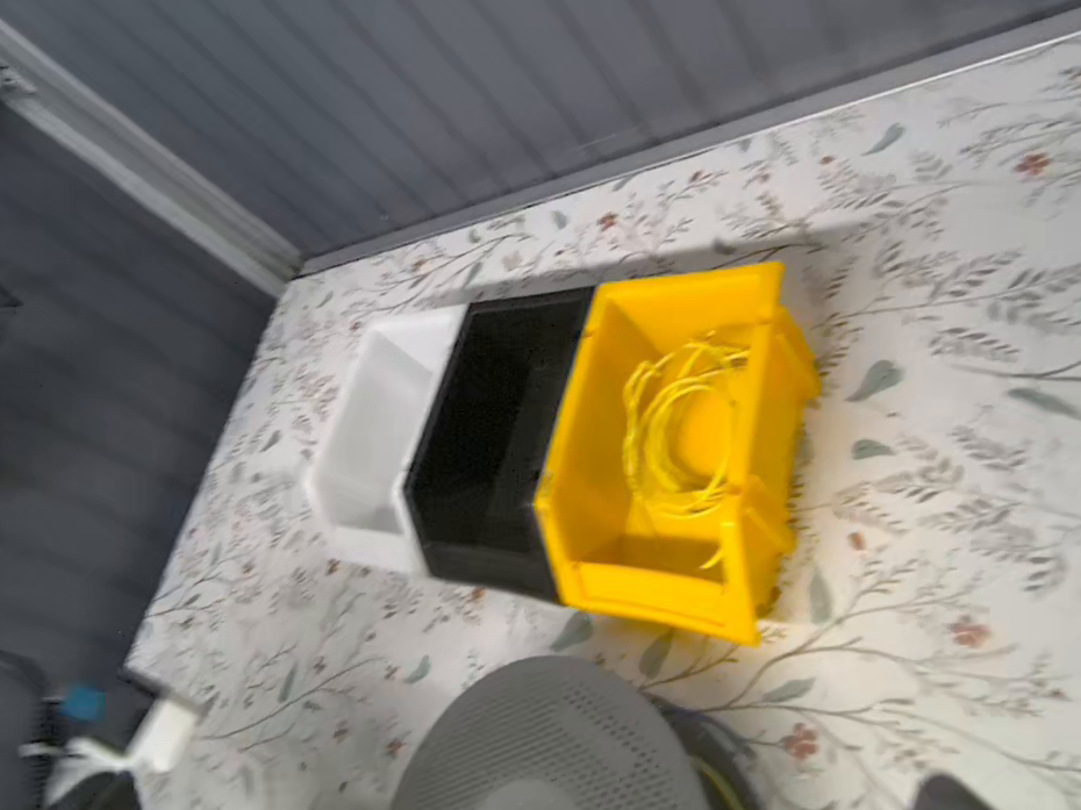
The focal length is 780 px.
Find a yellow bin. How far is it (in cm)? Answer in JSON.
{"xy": [720, 310], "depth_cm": 45.3}
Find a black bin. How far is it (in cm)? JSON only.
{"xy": [480, 456], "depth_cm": 56.8}
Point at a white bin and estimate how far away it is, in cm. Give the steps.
Position in the image: (356, 480)
Opposite edges: (361, 563), (397, 317)
Size in the image = √((397 − 361)² + (563 − 317)²) = 249 px
Real size ≈ 18.7 cm
Depth = focal length × real size ÷ size in the image = 780 × 18.7 ÷ 249 = 58.6 cm
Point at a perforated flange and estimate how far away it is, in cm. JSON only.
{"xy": [550, 751], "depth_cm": 38.2}
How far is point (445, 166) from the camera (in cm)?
79.1
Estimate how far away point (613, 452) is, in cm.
48.1
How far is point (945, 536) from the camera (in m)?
0.377
